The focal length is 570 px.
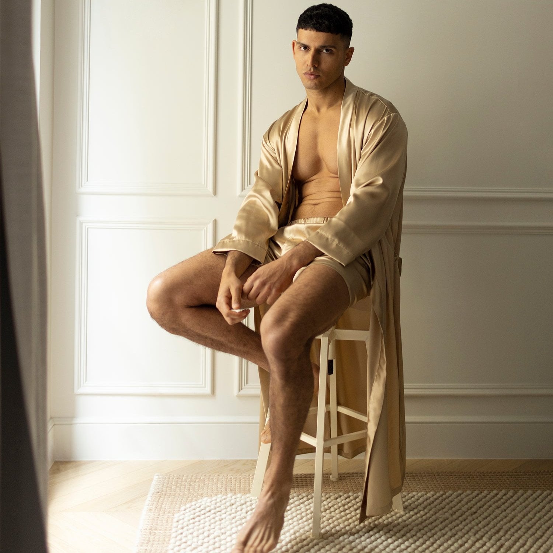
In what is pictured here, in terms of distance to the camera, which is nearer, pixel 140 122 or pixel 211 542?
pixel 211 542

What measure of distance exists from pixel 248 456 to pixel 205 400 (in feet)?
0.93

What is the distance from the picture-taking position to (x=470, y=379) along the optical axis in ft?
7.61

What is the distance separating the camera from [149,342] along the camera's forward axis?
2.26 metres

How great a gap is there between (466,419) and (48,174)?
1.91 meters

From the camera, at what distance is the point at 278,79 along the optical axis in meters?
2.24

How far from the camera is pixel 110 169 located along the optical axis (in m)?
2.23

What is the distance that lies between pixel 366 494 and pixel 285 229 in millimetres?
834

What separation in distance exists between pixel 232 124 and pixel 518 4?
1.24 meters

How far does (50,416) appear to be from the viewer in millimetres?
2234

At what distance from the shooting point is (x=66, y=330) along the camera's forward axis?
224cm

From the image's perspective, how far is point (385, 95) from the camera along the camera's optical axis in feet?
7.45

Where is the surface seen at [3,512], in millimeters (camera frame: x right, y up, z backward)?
(-332, -287, -690)

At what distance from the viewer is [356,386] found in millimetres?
1986

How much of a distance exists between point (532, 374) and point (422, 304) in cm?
54

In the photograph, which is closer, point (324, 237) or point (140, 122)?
point (324, 237)

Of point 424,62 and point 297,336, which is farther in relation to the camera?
point 424,62

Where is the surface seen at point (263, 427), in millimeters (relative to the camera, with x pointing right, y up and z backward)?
(-44, -505, -1897)

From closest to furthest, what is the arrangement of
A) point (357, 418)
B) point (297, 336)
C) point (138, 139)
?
point (297, 336), point (357, 418), point (138, 139)

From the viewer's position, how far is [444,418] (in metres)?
2.30

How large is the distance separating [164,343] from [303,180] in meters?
0.87

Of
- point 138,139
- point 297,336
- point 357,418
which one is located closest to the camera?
point 297,336

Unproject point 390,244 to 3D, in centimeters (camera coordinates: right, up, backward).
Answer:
(35, 10, -175)
